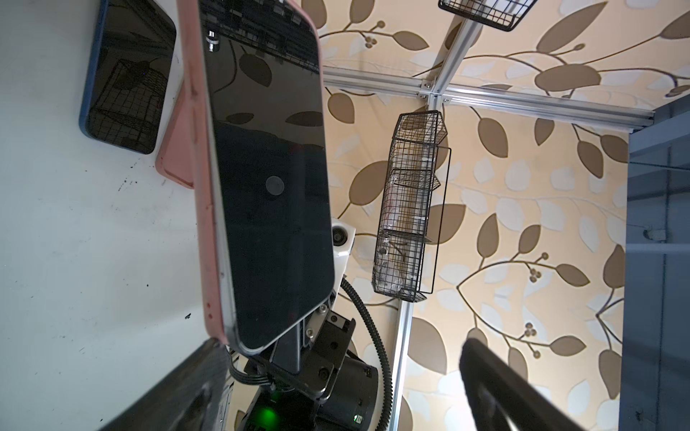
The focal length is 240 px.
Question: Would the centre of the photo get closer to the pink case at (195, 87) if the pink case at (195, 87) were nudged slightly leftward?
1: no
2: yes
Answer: 1: no

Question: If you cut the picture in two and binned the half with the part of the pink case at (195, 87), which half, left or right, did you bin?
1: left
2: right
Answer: 1: left

